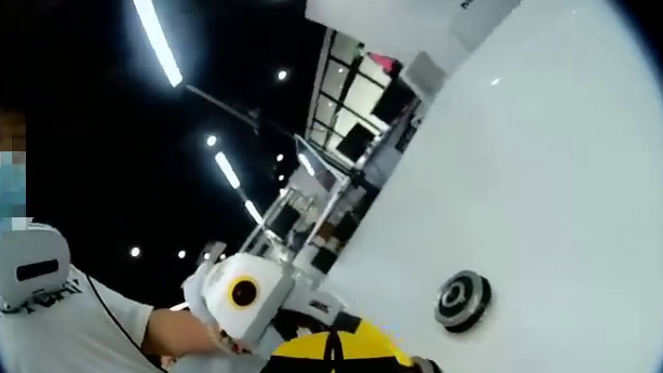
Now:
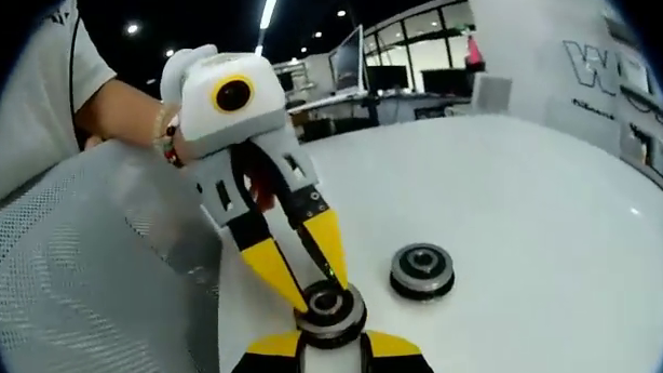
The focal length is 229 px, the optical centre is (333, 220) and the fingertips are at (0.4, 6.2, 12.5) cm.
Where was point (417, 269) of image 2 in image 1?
[453, 306]
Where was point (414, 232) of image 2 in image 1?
[444, 272]
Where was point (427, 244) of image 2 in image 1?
[451, 279]
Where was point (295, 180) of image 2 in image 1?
[328, 316]
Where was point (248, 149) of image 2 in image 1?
[285, 314]
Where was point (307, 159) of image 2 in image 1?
[327, 295]
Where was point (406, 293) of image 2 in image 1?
[459, 329]
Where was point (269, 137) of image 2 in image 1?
[291, 298]
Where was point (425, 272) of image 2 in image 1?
[461, 302]
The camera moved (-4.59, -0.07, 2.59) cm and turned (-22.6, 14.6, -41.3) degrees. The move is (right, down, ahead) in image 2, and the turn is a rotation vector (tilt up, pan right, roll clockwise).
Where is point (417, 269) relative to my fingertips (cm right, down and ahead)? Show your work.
In image 1: (453, 306)
Lens distortion: significant, but it mostly cancels in the depth
With the camera's turn undone = (453, 306) rotated by (22.6, -14.6, 41.3) degrees = (339, 245)
Disparity in x = 339 − 417 = -78 px
Pixels from centre = 339 − 333 = 6 px
Depth = (focal length × move right − pixels from centre × move ahead) ÷ disparity = (229 × (-4.59) − 6 × 2.59) ÷ (-78) = (-1051.11 − 15.54) ÷ (-78) = -1066.65 ÷ (-78) = 13.7 cm
Right of the camera ≈ 5.4 cm
Down from the camera ≈ 3.2 cm
Offset = (right, down, depth) − fingertips = (5.4, 3.2, 13.7) − (0.4, 6.2, 12.5) = (5.0, -3.0, 1.2) cm
Would closing now pinch that exact spot? no
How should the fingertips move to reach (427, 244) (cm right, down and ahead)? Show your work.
In image 1: (451, 279)
Lens distortion: significant, but it mostly cancels in the depth
With the camera's turn undone = (451, 279) rotated by (22.6, -14.6, 41.3) degrees = (354, 229)
Disparity in x = 354 − 427 = -73 px
Pixels from centre = 354 − 333 = 21 px
Depth = (focal length × move right − pixels from centre × move ahead) ÷ disparity = (229 × (-4.59) − 21 × 2.59) ÷ (-73) = (-1051.11 − 54.39) ÷ (-73) = -1105.5 ÷ (-73) = 15.1 cm
Right of the camera ≈ 6.6 cm
Down from the camera ≈ 1.7 cm
Offset = (right, down, depth) − fingertips = (6.6, 1.7, 15.1) − (0.4, 6.2, 12.5) = (6.2, -4.5, 2.6) cm
Would closing now pinch that exact spot? no
